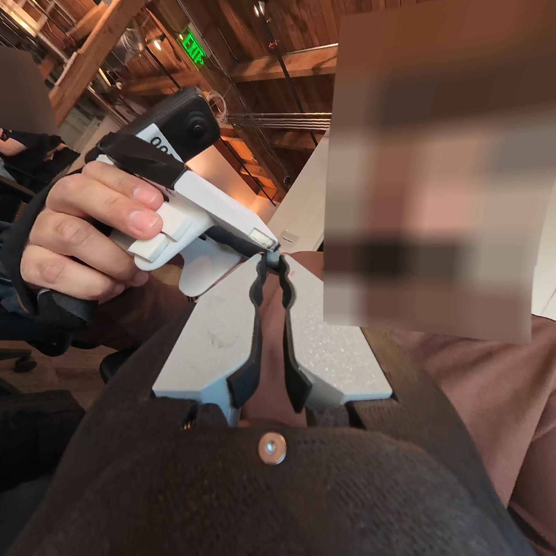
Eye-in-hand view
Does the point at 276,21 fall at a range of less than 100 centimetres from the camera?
no
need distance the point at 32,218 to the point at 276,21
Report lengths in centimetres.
about 387.7 centimetres
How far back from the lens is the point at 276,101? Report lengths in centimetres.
about 370.3 centimetres
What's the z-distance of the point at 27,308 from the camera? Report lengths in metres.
about 0.169 metres
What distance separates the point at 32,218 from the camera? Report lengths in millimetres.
about 157 millimetres
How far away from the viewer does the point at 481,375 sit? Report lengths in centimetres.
about 27.2 centimetres
